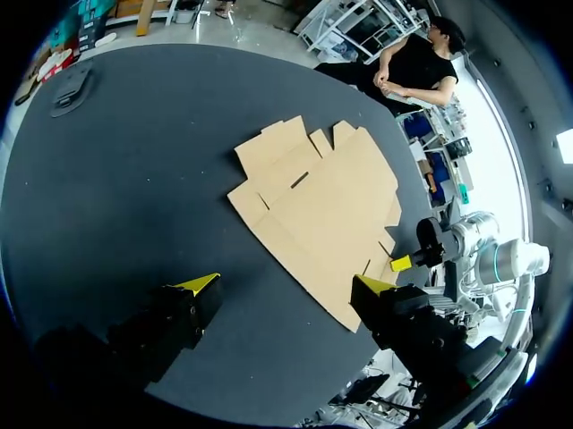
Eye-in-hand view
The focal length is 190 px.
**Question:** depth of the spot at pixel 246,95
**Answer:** I'd say 25.3 cm.

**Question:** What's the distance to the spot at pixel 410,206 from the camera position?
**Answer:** Maybe 48.4 cm.

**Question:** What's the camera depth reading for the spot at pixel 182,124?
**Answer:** I'd estimate 18.8 cm.

